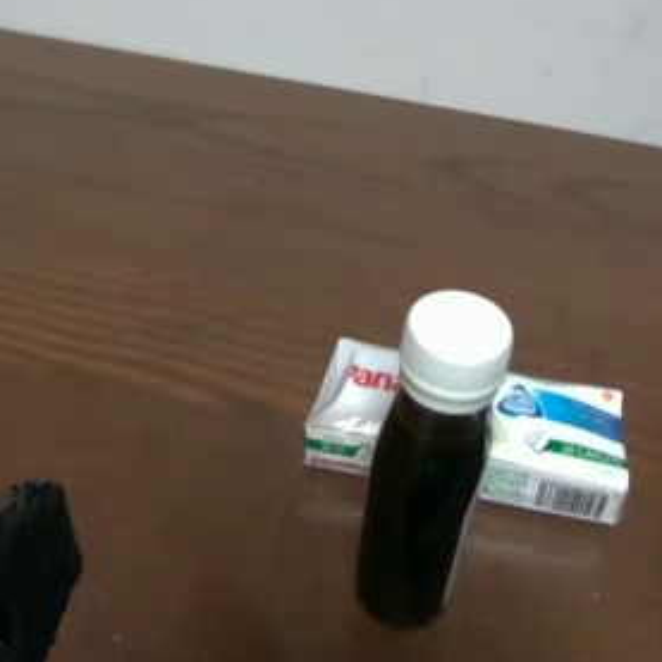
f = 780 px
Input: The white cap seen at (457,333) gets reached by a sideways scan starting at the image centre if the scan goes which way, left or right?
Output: right
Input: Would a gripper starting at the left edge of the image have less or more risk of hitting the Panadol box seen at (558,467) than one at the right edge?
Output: less
